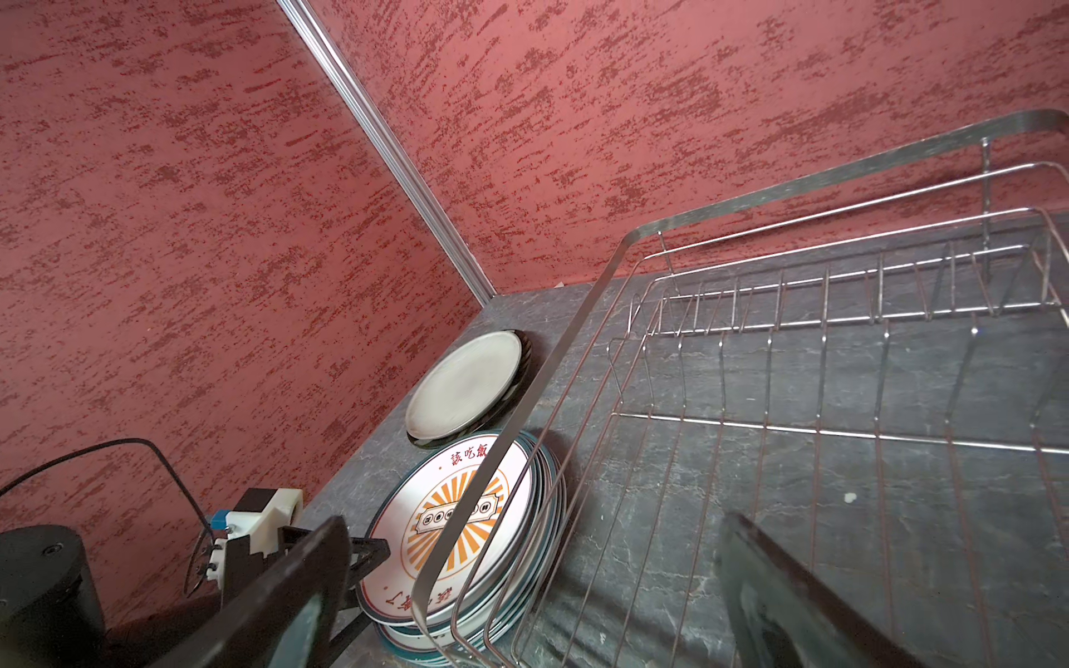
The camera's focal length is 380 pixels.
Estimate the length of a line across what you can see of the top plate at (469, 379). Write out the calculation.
Physical size: about 20.5 cm
Opposite edges: (409, 434), (518, 336)
Size in the image = sqrt((518 - 409)^2 + (434 - 336)^2) = 147 px
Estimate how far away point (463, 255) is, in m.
0.864
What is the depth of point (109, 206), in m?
0.509
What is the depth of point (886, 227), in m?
0.397
